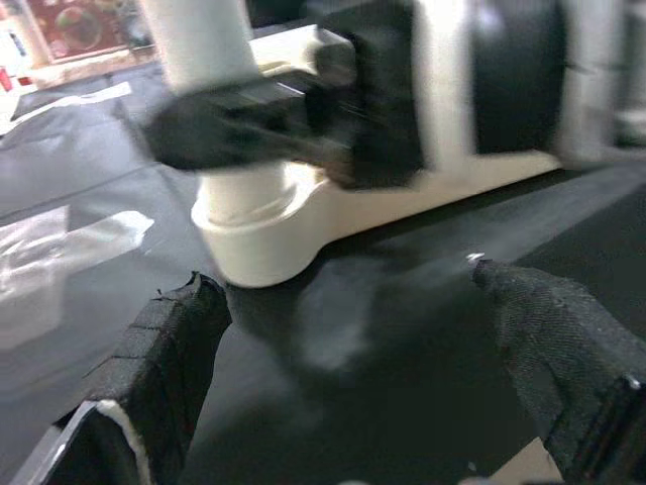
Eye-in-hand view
**depth from camera for the round corner socket at (257, 236)
No need to be exact. Spell it out.**
eighteen centimetres

**depth from camera for the point at (178, 273)
No need to be exact. Spell it out.**
twenty-two centimetres

**depth from camera for the point at (350, 429)
No need to be exact. Spell it out.**
fourteen centimetres

